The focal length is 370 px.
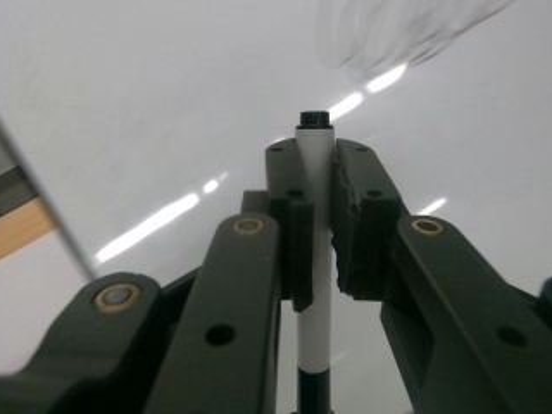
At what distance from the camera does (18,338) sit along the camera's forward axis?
29.5 centimetres

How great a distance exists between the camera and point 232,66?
17.8cm

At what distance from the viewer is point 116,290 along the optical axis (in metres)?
0.064

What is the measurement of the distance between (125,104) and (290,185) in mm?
114

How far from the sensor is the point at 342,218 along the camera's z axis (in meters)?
0.099

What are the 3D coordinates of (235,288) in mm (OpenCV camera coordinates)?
(-7, 14, 63)

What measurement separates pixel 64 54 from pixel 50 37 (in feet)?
0.034

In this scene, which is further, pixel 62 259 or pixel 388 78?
pixel 62 259

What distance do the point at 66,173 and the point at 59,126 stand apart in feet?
0.071

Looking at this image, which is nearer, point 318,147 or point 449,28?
point 318,147

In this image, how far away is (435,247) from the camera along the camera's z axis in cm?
7.3

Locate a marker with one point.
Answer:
(318,207)

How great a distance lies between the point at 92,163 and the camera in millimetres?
166

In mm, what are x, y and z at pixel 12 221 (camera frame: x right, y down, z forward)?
(-279, 16, 405)

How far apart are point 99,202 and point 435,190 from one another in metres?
0.159

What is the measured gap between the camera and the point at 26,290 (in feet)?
1.063

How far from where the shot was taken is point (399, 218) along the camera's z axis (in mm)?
84

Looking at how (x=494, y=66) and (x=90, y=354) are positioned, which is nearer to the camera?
(x=90, y=354)
